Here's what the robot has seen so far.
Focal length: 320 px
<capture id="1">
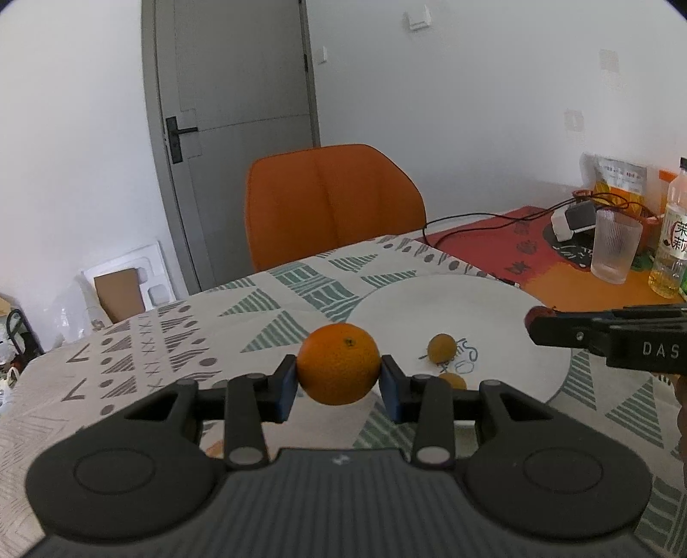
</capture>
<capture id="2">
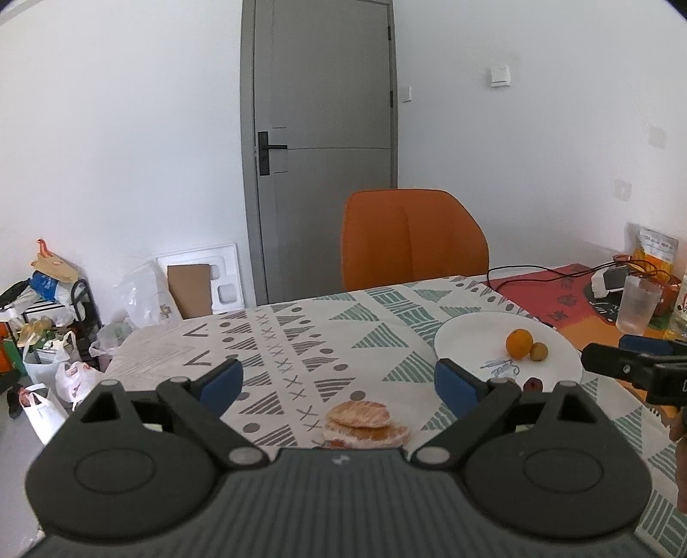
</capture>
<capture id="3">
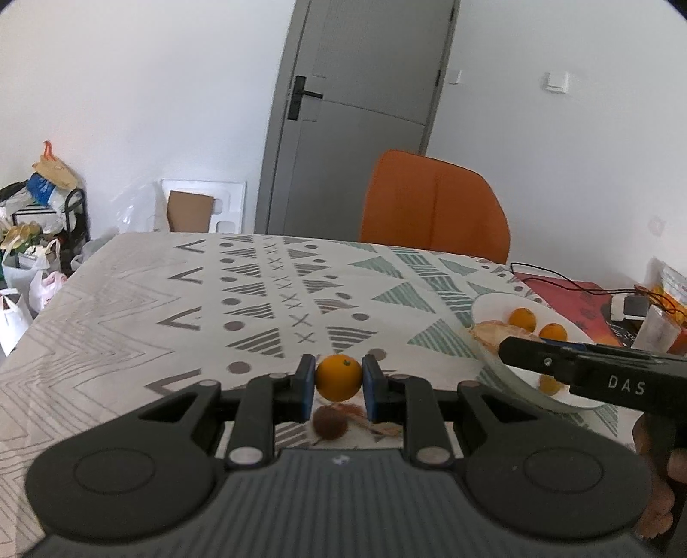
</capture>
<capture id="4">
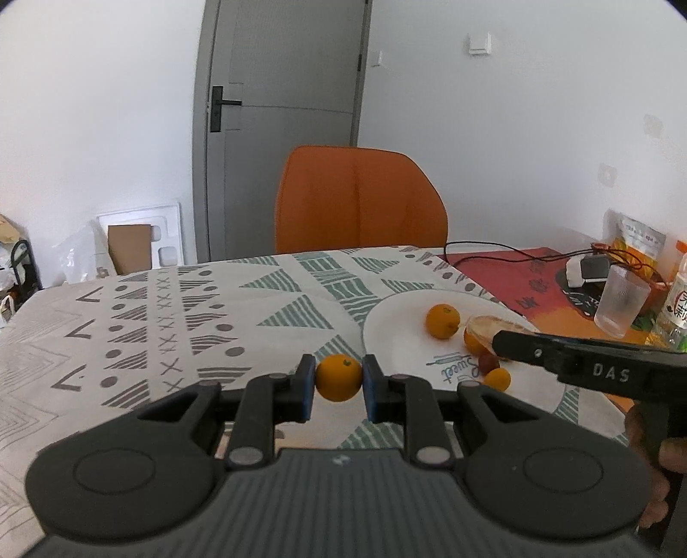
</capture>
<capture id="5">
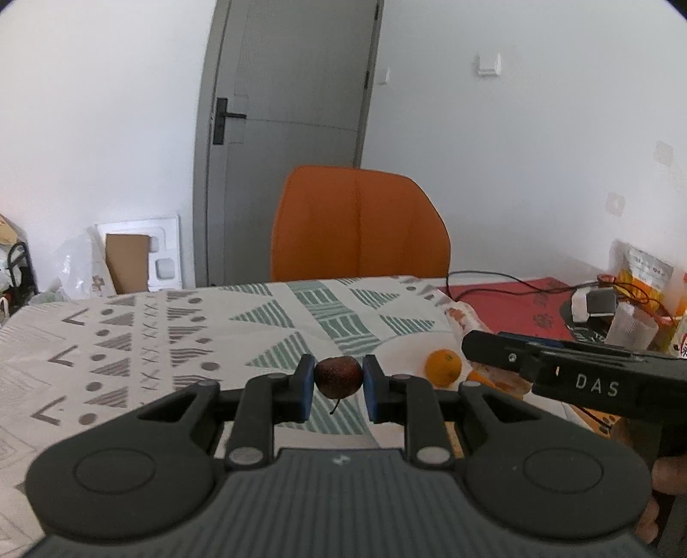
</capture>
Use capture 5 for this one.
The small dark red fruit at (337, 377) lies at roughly 0.131 meters from the camera.
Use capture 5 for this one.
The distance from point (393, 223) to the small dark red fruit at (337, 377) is 0.714 meters.
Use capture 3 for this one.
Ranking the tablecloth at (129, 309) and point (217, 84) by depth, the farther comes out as point (217, 84).
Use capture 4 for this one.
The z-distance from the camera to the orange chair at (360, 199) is 0.802 meters.
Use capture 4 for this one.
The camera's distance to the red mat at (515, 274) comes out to 0.547 meters.
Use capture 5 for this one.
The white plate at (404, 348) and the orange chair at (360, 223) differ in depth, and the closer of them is the white plate.
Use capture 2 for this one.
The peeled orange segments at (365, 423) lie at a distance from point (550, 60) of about 1.165 meters.
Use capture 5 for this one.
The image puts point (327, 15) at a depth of 1.217 meters.
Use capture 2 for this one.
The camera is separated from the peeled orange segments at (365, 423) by 0.288 meters.
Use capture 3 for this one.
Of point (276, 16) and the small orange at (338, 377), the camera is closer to the small orange at (338, 377).
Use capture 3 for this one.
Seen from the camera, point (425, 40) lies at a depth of 1.336 meters.
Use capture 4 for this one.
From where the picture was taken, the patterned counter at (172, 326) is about 0.308 meters away.
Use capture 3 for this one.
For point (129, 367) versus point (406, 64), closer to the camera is point (129, 367).
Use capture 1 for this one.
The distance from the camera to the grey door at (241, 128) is 1.408 meters.
